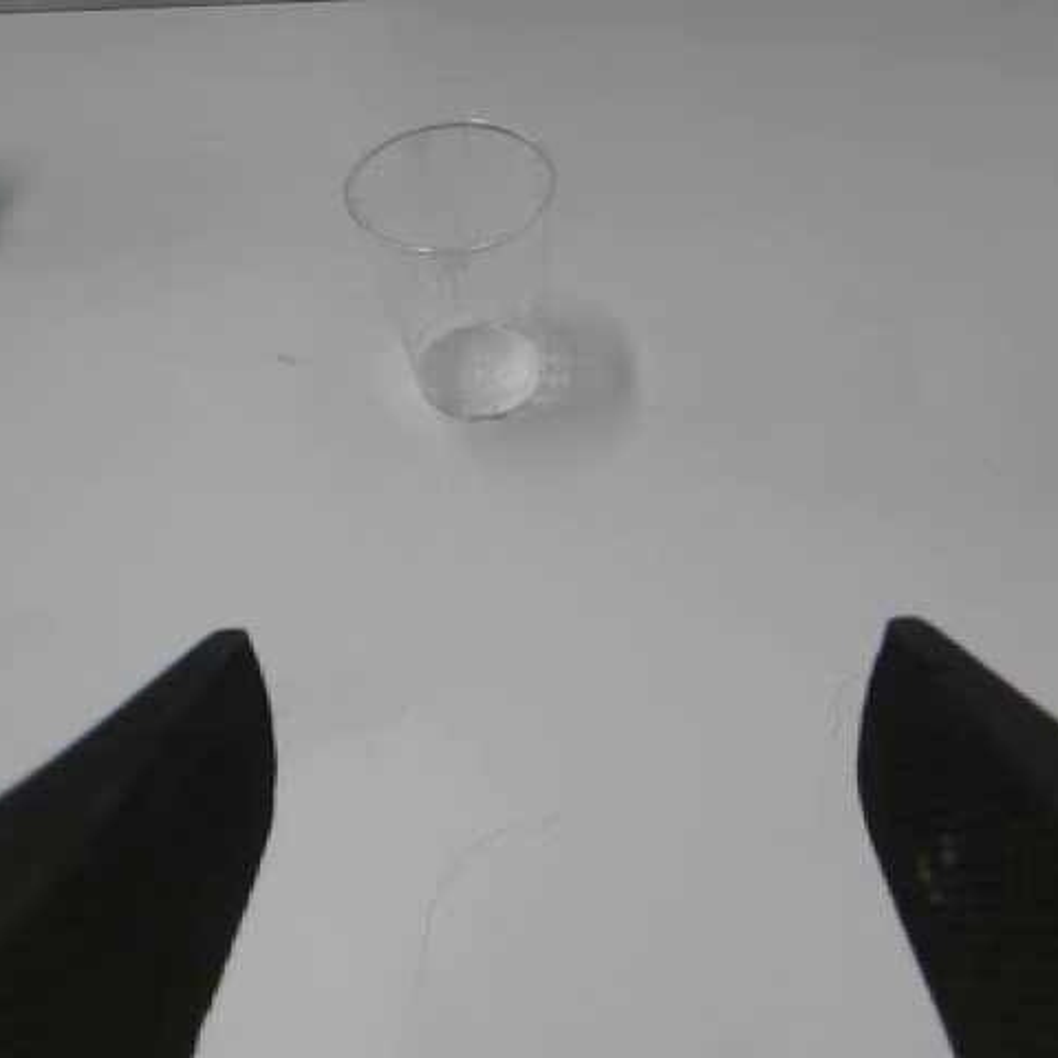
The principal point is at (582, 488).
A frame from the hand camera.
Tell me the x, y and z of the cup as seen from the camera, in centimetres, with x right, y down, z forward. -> (-5.1, -10.9, 40.9)
